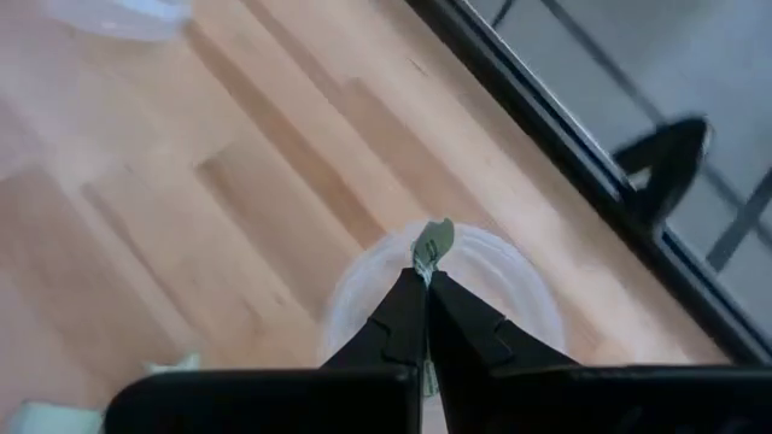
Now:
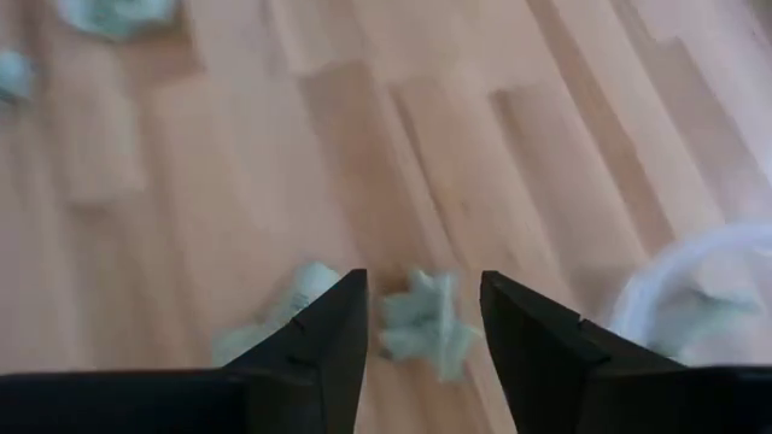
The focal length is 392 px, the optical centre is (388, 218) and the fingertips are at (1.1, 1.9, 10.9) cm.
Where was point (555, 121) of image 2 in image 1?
[266, 174]
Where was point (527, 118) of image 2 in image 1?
[239, 179]
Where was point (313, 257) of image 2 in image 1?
[29, 397]
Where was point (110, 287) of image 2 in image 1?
out of view
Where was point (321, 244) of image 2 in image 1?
[38, 378]
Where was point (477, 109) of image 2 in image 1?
[185, 185]
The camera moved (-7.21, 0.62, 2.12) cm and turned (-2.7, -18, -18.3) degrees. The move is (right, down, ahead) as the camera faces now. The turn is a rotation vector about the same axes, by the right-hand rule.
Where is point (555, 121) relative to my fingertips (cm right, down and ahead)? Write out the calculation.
Same point in image 1: (266, 174)
Lens distortion: small
Corrected for the turn = (266, 174) rotated by (2.7, 18, 18.3) degrees = (412, 142)
Disparity in x = 412 − 555 = -143 px
Pixels from centre = 412 − 388 = 24 px
Depth = (focal length × move right − pixels from centre × move ahead) / disparity = (392 × (-7.21) − 24 × 2.12) / (-143) = (-2826.32 − 50.88) / (-143) = -2877.2 / (-143) = 20.1 cm
Right of the camera = (x − centre x) × depth / focal length = (555 − 388) × 20.1 / 392 = 8.6 cm
Down from the camera = (y − centre y) × depth / focal length = (121 − 218) × 20.1 / 392 = -5.0 cm
From the fingertips = (right, down, depth) − fingertips = (8.6, -5.0, 20.1) − (1.1, 1.9, 10.9) = (7.5, -6.9, 9.2) cm
Between the fingers? no
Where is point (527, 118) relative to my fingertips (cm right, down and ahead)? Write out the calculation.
Same point in image 1: (239, 179)
Lens distortion: small
Corrected for the turn = (239, 179) rotated by (2.7, 18, 18.3) degrees = (387, 140)
Disparity in x = 387 − 527 = -140 px
Pixels from centre = 387 − 388 = -1 px
Depth = (focal length × move right − pixels from centre × move ahead) / disparity = (392 × (-7.21) − (-1) × 2.12) / (-140) = (-2826.32 − (-2.12)) / (-140) = -2824.2 / (-140) = 20.2 cm
Right of the camera = (x − centre x) × depth / focal length = (527 − 388) × 20.2 / 392 = 7.2 cm
Down from the camera = (y − centre y) × depth / focal length = (118 − 218) × 20.2 / 392 = -5.2 cm
From the fingertips = (right, down, depth) − fingertips = (7.2, -5.2, 20.2) − (1.1, 1.9, 10.9) = (6.1, -7.1, 9.3) cm
Between the fingers? no
